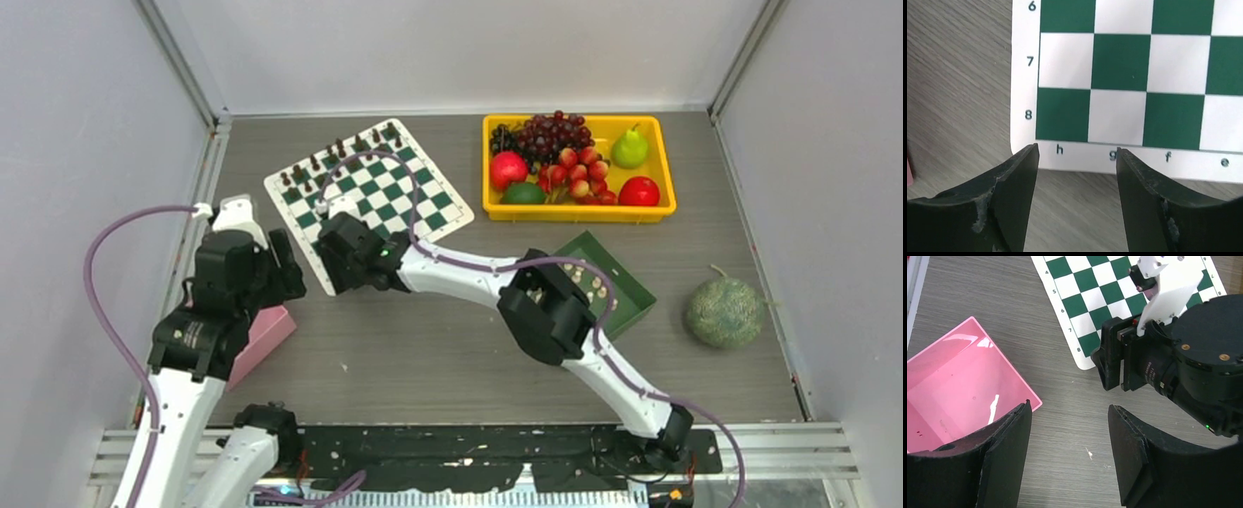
> Distance, the spot at [1016, 69] to the board at [1153, 62]?
9.3 cm
> Please report the distance between the lens and the spot at [1135, 195].
9.7 cm
> whats closer to the camera the spot at [1013, 3] or the spot at [1124, 216]
the spot at [1124, 216]
